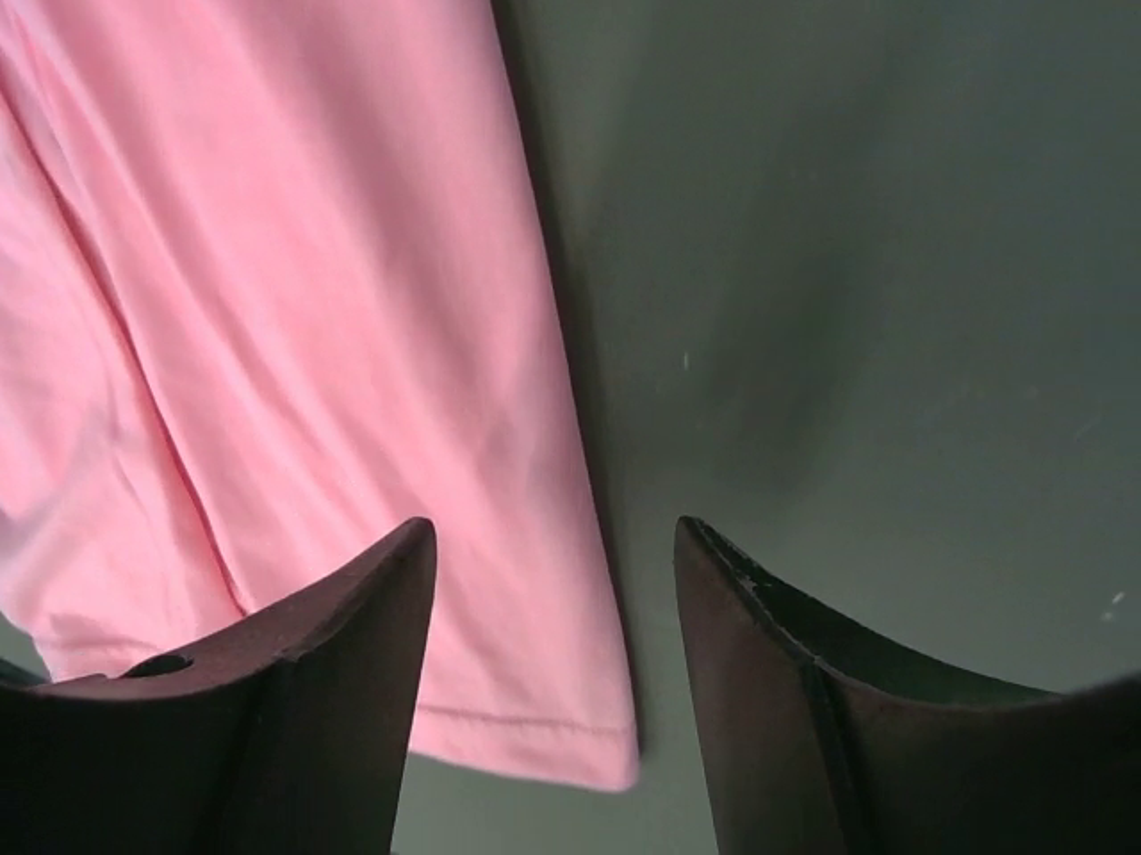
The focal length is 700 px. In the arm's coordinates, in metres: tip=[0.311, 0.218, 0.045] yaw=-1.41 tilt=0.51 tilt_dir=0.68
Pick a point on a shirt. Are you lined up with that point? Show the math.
Shirt: pixel (323, 303)
Where the gripper would land: (586, 466)
Gap right in the picture ≈ -0.066 m
Gap up in the picture ≈ 0.037 m
Picture right, in the arm's axes = (cos(yaw), sin(yaw)) = (cos(-1.41), sin(-1.41)) = (0.160, -0.987)
Picture up, in the arm's axes = (-sin(yaw), cos(yaw)) = (0.987, 0.160)
Move = gap right · picture right + gap up · picture up = -0.066 · (0.160, -0.987) + 0.037 · (0.987, 0.160) = (0.026, 0.071) m
Target = tip + move = (0.311, 0.218) + (0.026, 0.071) = (0.337, 0.289) m
Distance to move = √(0.026² + 0.071²) = 0.076 m
Lined up (within 0.02 m)? 0.076 ≥ 0.02, so no
